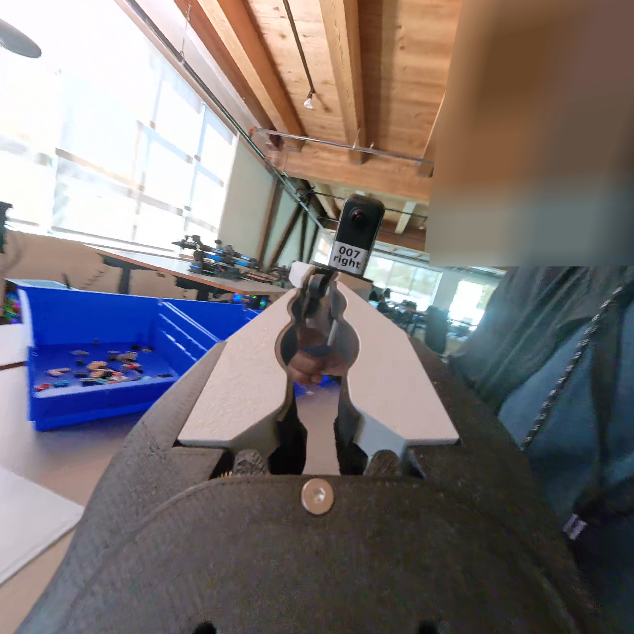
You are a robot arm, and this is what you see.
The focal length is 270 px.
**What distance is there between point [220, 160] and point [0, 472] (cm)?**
471.5 cm.

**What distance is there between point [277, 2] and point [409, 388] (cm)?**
403.7 cm.

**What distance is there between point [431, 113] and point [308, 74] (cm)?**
165.6 cm.

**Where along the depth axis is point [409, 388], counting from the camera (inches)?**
3.0 in.

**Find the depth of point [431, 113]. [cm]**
346.5 cm.

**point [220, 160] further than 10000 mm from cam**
No.

